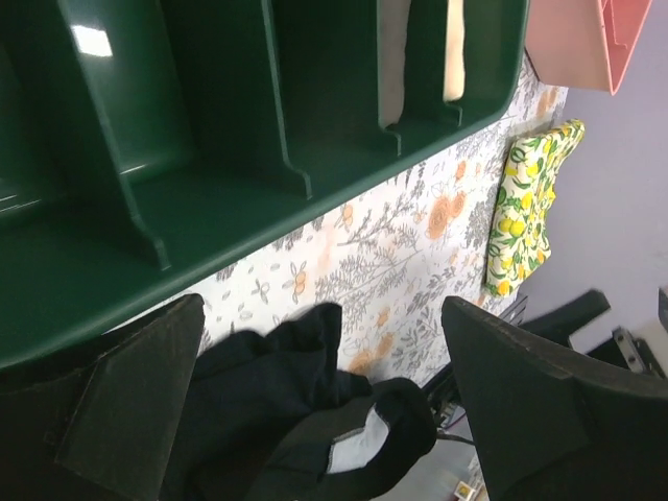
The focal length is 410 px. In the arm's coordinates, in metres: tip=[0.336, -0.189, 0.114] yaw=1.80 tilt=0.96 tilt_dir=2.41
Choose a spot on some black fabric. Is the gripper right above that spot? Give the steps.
Black fabric: at (256, 385)
Where the gripper would land: (183, 244)
Offset right in the image ≈ 0.028 m
Offset up in the image ≈ -0.099 m
Image right, in the arm's axes = (cos(yaw), sin(yaw)) = (cos(1.80), sin(1.80)) = (-0.227, 0.974)
Image up, in the arm's axes = (-sin(yaw), cos(yaw)) = (-0.974, -0.227)
Move = offset right × image right + offset up × image up = 0.028 × (-0.227, 0.974) + (-0.099) × (-0.974, -0.227) = (0.090, 0.050) m
Target = tip + move = (0.336, -0.189) + (0.090, 0.050) = (0.426, -0.139) m
Length of the move = √(0.090² + 0.050²) = 0.103 m
Lined up (within 0.02 m)? 0.103 ≥ 0.02, so no
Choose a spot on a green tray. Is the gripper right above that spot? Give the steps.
Green tray: at (177, 133)
Where the gripper would land: (183, 244)
Offset right in the image ≈ 0.002 m
Offset up in the image ≈ 0.054 m
Image right, in the arm's axes = (cos(yaw), sin(yaw)) = (cos(1.80), sin(1.80)) = (-0.227, 0.974)
Image up, in the arm's axes = (-sin(yaw), cos(yaw)) = (-0.974, -0.227)
Move = offset right × image right + offset up × image up = 0.002 × (-0.227, 0.974) + 0.054 × (-0.974, -0.227) = (-0.053, -0.010) m
Target = tip + move = (0.336, -0.189) + (-0.053, -0.010) = (0.283, -0.199) m
Length of the move = √((-0.053)² + (-0.010)²) = 0.054 m
Lined up (within 0.02 m)? 0.054 ≥ 0.02, so no
